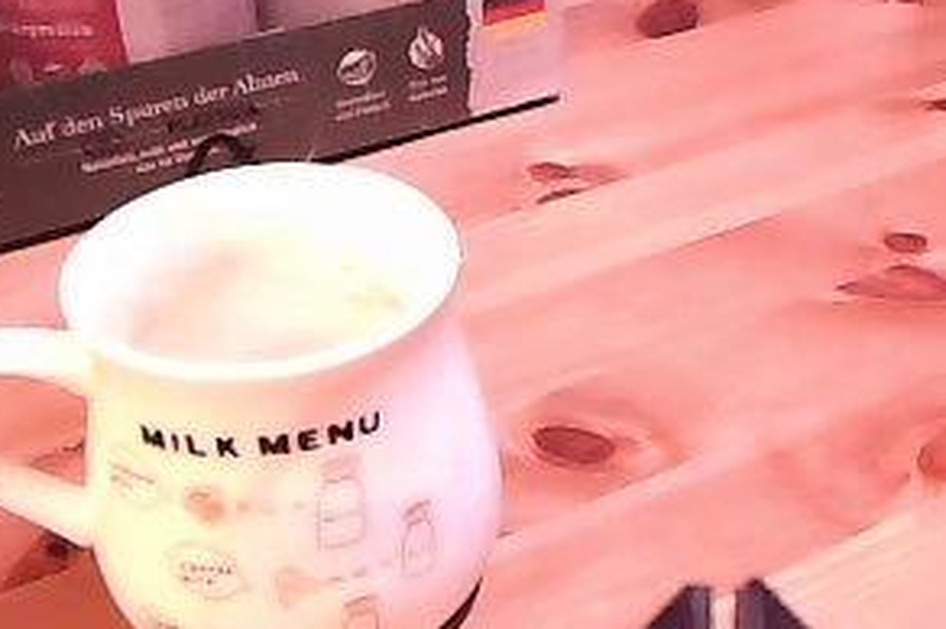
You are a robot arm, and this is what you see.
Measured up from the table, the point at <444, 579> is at 23 millimetres.
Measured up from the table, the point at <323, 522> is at 53 millimetres.
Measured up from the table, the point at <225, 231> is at 79 millimetres.
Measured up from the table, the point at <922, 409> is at 0 millimetres.
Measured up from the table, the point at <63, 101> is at 44 millimetres.
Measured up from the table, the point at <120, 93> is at 42 millimetres.
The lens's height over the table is 267 millimetres.
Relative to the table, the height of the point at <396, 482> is 56 millimetres.
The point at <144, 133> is 26 millimetres above the table.
